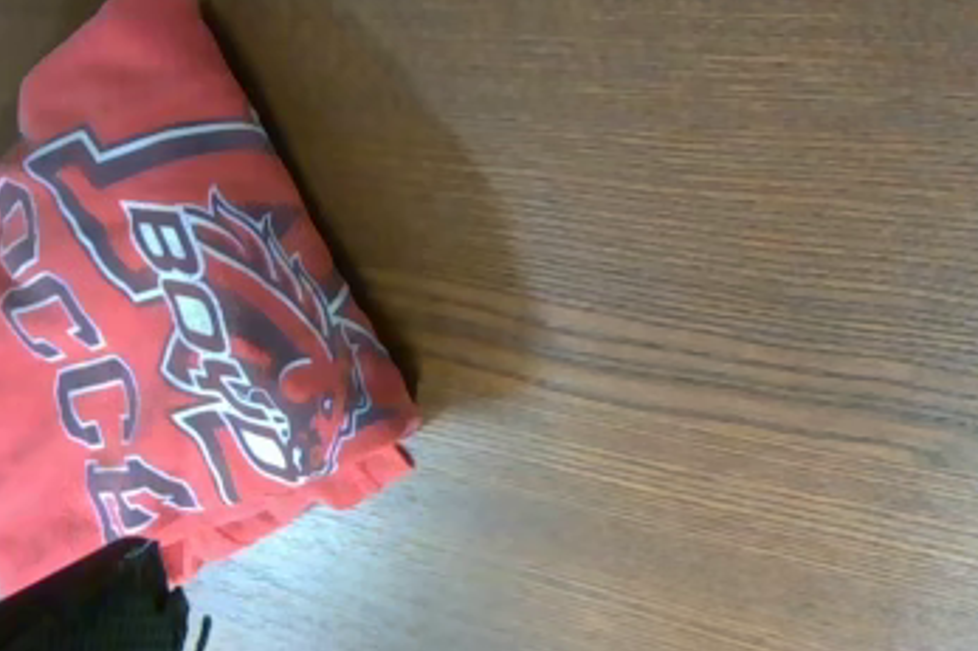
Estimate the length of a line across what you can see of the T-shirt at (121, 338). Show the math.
True size ≈ 15.0 cm
Edge pixels: (17, 147), (235, 548)
Size in the image = √((235 - 17)² + (548 - 147)²) = 456 px
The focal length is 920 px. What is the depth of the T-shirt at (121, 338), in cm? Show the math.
Depth = focal length · true size / size in the image = 920 · 15.0 / 456 = 30.3 cm
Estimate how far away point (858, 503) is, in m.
0.257
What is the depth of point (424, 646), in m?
0.345
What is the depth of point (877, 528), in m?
0.257
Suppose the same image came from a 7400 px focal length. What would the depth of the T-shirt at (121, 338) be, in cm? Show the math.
Depth = focal length · true size / size in the image = 7400 · 15.0 / 456 = 243.4 cm
